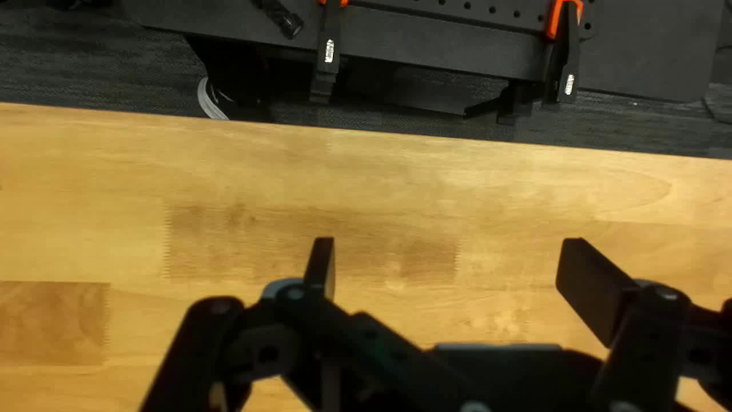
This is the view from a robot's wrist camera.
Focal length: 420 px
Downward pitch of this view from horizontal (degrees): 80
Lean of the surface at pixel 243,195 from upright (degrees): 90
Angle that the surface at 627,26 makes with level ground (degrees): 2
